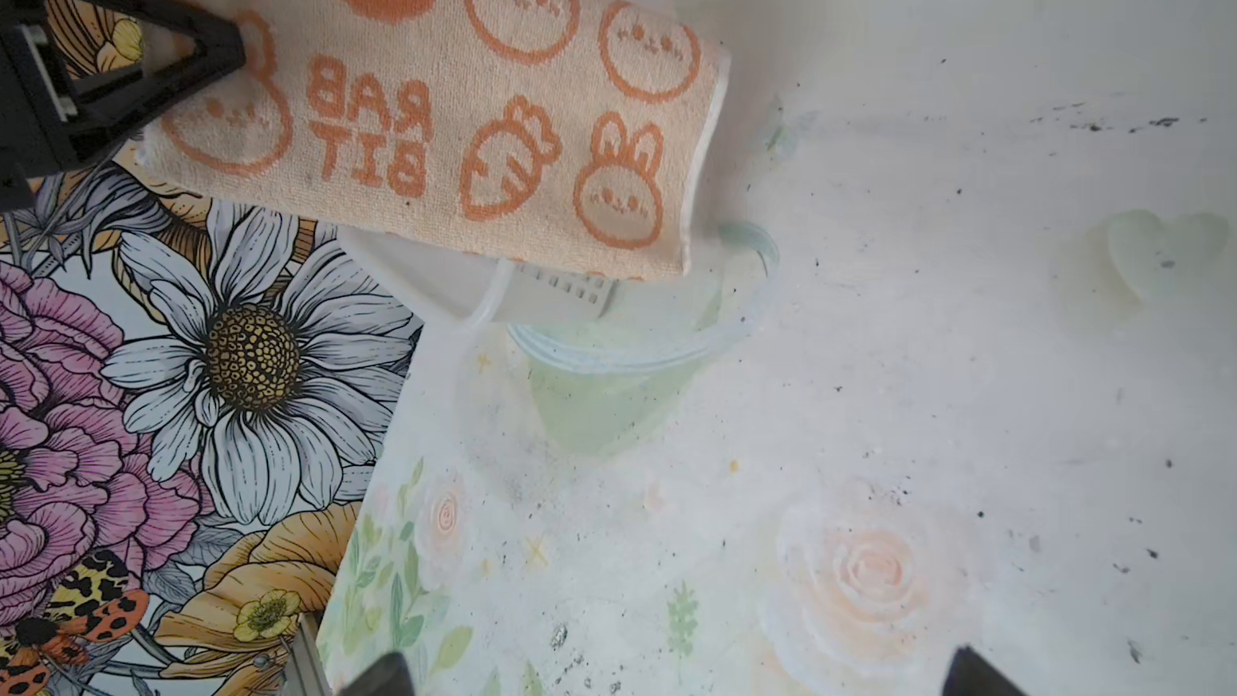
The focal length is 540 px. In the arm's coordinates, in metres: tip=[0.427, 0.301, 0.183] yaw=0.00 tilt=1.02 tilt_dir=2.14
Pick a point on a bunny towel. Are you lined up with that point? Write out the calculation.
Bunny towel: pixel (455, 102)
Spot straight below the gripper: (944, 620)
Offset right in the image ≈ -0.135 m
Offset up in the image ≈ 0.210 m
Image right, in the arm's axes = (cos(yaw), sin(yaw)) = (cos(0.00), sin(0.00)) = (1.000, 0.000)
Image up, in the arm's axes = (-sin(yaw), cos(yaw)) = (0.000, 1.000)
Move = offset right × image right + offset up × image up = -0.135 × (1.000, 0.000) + 0.210 × (0.000, 1.000) = (-0.135, 0.210) m
Goal = tip + move = (0.427, 0.301) + (-0.135, 0.210) = (0.292, 0.511) m
Distance to move = √((-0.135)² + 0.210²) = 0.250 m
Lined up (within 0.02 m)? 0.250 ≥ 0.02, so no
